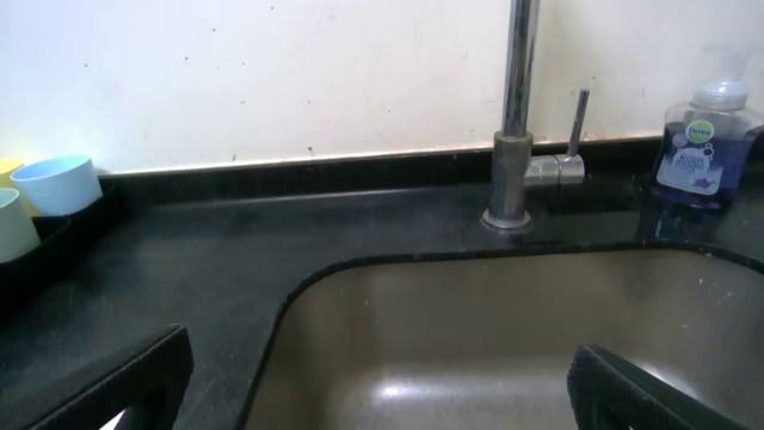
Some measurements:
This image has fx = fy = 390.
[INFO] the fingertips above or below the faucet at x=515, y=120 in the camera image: Below.
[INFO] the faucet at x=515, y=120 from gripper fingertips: 32.8 cm.
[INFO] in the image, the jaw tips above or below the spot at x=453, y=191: Below.
